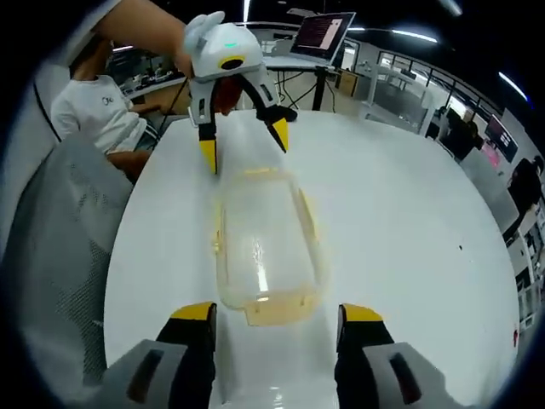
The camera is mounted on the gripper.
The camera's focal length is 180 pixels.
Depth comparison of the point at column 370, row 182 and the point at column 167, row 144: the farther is the point at column 167, row 144.
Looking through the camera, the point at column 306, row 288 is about 17 cm away.
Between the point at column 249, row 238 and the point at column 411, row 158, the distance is 48 cm.
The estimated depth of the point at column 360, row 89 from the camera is 309 cm.
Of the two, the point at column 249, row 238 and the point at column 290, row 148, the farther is the point at column 290, row 148.
